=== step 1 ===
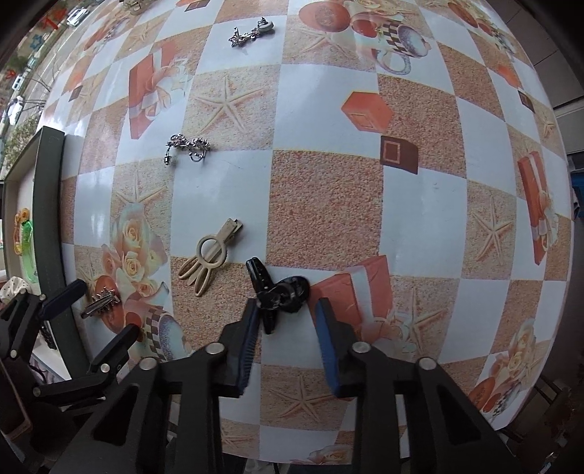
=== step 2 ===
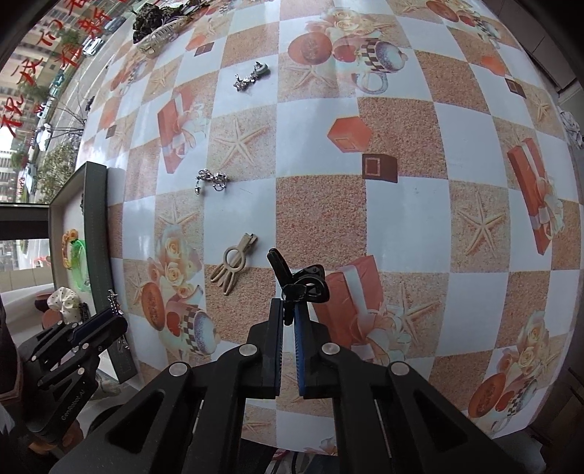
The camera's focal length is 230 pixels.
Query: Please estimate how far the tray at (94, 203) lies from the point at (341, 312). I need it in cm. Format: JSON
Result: {"estimate_cm": 30}
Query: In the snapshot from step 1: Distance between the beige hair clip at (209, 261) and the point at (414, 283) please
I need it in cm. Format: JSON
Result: {"estimate_cm": 12}
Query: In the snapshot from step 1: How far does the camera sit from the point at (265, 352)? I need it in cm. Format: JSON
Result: {"estimate_cm": 13}
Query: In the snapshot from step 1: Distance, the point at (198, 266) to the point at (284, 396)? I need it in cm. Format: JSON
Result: {"estimate_cm": 11}
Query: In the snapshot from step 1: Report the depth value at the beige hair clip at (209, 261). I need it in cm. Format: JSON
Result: {"estimate_cm": 13}
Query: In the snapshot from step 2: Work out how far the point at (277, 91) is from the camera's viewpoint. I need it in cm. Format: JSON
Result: {"estimate_cm": 16}
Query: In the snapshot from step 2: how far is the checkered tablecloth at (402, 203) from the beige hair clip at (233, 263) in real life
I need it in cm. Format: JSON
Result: {"estimate_cm": 13}
